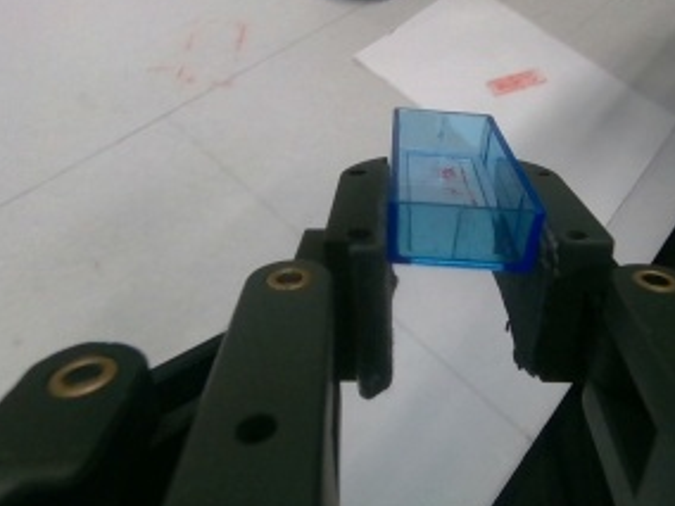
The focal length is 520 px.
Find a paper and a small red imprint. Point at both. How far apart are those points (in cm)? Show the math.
Paper: at (467, 58), depth ~ 27.7 cm
Small red imprint: at (528, 79), depth ~ 27.8 cm
Offset across the image ~ 3.5 cm
Depth offset = 27.8 - 27.7 = 0.1 cm
Distance = sqrt(offset across the image**2 + depth offset**2) = sqrt(3.5**2 + 0.1**2) = 3.5 cm
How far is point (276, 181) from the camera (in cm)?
21.6
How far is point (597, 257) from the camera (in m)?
0.083
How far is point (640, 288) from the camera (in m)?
0.077
